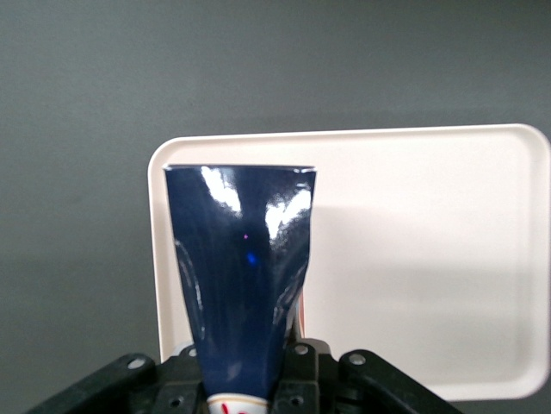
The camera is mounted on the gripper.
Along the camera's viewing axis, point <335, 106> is 28.9 centimeters out.
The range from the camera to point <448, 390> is 30.3 centimeters.
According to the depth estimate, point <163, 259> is 28.7 centimeters from the camera.
